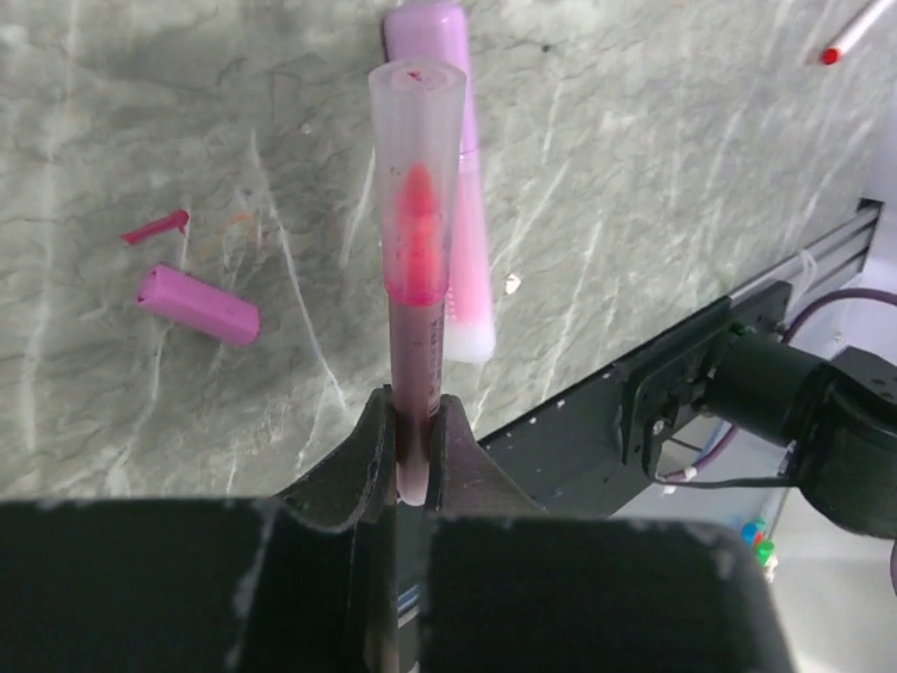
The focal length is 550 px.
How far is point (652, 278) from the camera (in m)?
0.30
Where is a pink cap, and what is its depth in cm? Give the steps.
Pixel: (173, 295)
Endpoints: (144, 282), (258, 332)
Apparent size = sqrt((258 - 144)**2 + (332 - 282)**2) = 124 px
Physical size ~ 3.2 cm
Distance = focal length * physical size / apparent size = 550 * 3.2 / 124 = 14.2 cm
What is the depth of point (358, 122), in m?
0.16
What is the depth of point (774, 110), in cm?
32.1
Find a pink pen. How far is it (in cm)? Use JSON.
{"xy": [415, 94], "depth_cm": 7.7}
